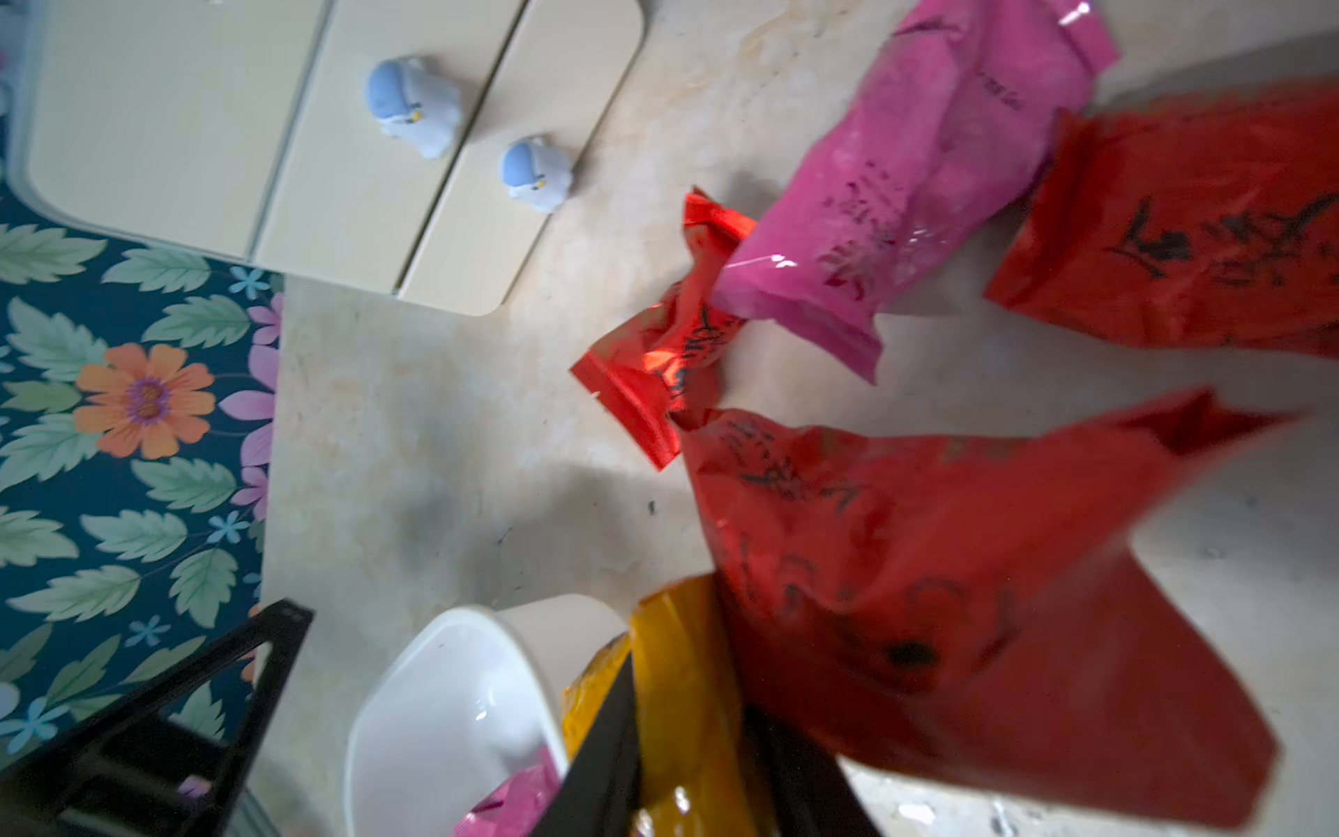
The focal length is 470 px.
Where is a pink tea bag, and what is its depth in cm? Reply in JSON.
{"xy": [936, 149], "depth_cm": 12.4}
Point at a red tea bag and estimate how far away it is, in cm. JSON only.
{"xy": [648, 370], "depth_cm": 16.8}
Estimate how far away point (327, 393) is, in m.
0.387
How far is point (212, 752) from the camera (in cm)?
16.9
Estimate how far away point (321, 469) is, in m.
0.387
